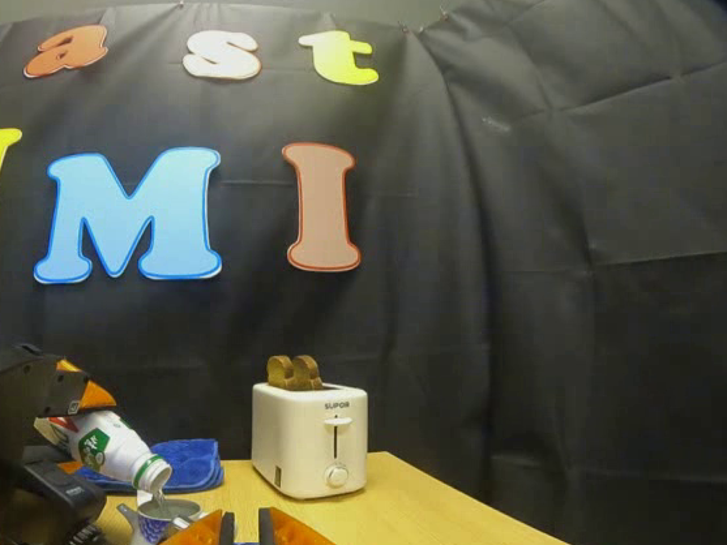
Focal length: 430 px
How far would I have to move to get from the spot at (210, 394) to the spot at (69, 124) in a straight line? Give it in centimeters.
75.9 centimeters
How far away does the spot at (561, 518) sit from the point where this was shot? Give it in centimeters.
49.9 centimeters
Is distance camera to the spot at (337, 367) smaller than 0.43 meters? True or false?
false
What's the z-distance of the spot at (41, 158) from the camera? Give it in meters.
0.669 meters
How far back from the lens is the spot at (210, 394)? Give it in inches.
26.6 inches
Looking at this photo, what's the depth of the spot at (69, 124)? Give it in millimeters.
720 millimeters
